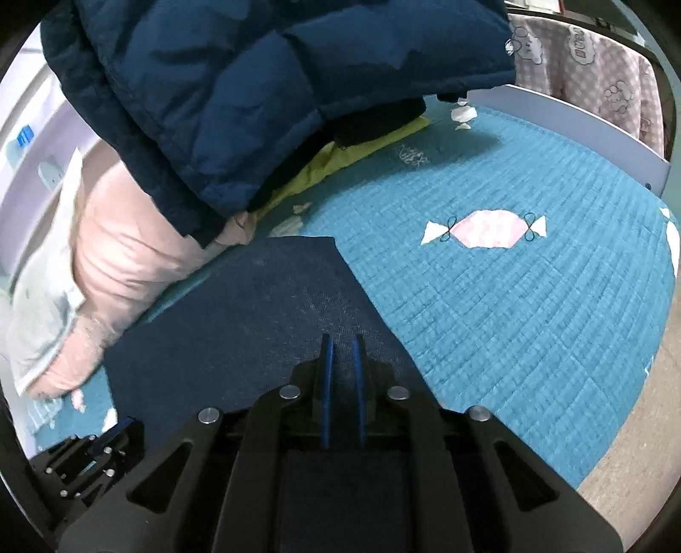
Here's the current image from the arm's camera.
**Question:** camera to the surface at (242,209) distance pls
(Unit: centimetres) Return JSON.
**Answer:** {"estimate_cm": 25}

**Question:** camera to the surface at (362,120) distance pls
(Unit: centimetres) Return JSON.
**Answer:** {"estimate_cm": 36}

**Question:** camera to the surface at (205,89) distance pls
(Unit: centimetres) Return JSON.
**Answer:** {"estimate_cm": 16}

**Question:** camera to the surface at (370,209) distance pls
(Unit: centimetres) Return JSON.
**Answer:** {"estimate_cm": 39}

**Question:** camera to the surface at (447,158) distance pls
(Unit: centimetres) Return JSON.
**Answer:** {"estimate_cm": 42}

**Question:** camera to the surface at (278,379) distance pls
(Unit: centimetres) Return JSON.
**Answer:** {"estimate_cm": 14}

